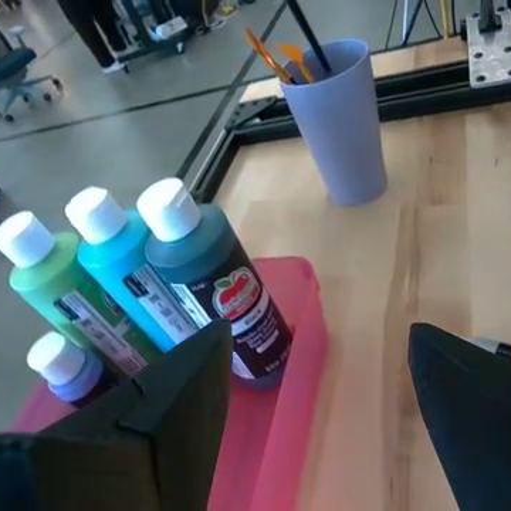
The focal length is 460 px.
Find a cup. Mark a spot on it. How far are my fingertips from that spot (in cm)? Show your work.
Where the fingertips would meet: pixel (322, 340), depth ≈ 11.0 cm
Cup: pixel (339, 121), depth ≈ 37.3 cm
Forward = object depth − fingertip depth = 37.3 − 11.0 = 26.3 cm
Right of the fingertips ≈ 3.9 cm
Down from the fingertips ≈ -13.2 cm
Distance = √(forward² + right² + down²) = √(26.3² + 3.9² + (-13.2)²) = 29.7 cm
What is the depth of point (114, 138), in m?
3.049
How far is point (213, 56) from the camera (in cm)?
350.8
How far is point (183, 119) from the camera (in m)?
2.884
